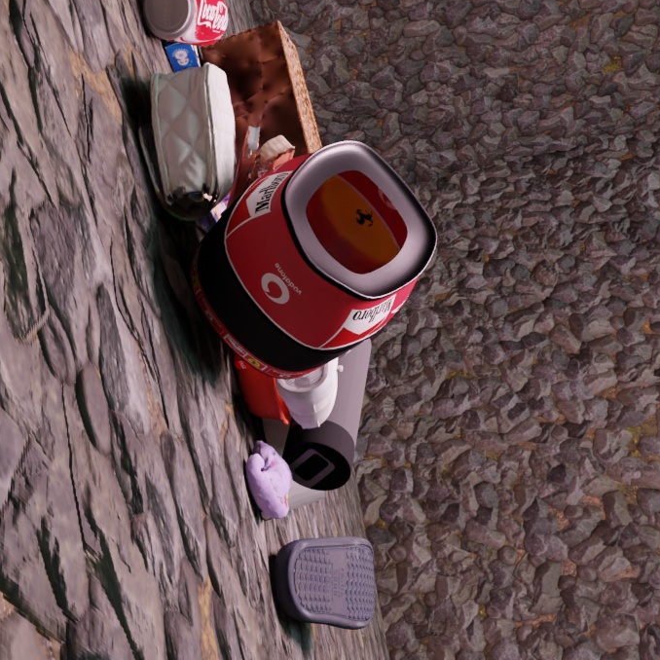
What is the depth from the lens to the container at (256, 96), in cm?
111.4
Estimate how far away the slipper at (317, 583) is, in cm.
107.7
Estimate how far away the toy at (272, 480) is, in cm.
98.6
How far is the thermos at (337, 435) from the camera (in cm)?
112.3
